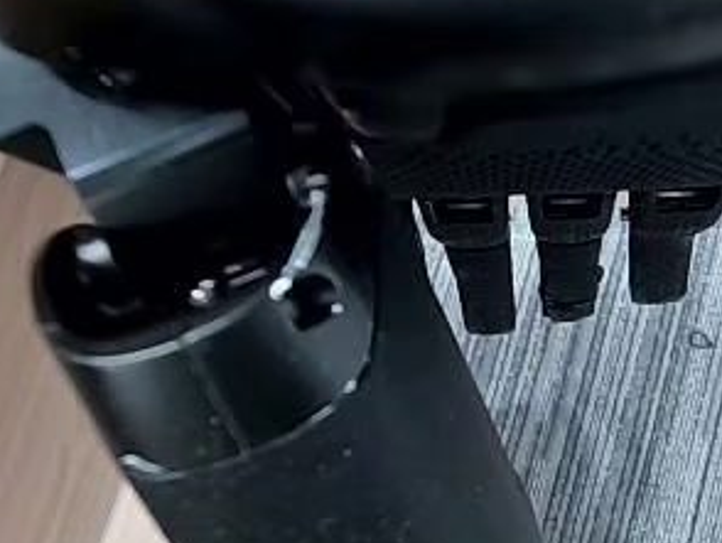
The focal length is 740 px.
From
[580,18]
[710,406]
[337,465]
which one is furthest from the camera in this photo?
[710,406]

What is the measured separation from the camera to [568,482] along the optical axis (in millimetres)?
548

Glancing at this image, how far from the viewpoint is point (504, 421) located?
1.916 feet

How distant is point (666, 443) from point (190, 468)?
0.535 m

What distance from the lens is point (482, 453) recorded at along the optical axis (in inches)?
3.55

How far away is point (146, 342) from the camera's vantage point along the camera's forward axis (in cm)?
6.9

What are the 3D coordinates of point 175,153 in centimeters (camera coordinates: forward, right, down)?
(6.9, -1.5, -1.0)

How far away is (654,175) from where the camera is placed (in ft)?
0.230

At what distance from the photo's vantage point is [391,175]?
0.072 m

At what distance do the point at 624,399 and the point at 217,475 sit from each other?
21.15 inches

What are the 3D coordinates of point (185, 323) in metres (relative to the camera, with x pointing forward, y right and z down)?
(0.068, -0.015, 0.005)

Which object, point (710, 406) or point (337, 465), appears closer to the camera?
point (337, 465)

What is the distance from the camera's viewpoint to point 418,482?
79 mm

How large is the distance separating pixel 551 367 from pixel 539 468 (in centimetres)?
8.4

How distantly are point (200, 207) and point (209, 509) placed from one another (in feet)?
0.098

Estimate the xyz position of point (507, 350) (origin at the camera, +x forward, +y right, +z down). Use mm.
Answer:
(604, 121, 65)

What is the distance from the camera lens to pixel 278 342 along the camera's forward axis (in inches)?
2.70

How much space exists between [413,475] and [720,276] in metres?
0.562

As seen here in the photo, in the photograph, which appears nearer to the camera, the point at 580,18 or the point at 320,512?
the point at 580,18

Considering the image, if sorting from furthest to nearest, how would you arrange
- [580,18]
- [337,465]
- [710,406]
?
[710,406] → [337,465] → [580,18]

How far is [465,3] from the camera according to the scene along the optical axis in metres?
0.052

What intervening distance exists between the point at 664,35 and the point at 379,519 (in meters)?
0.054
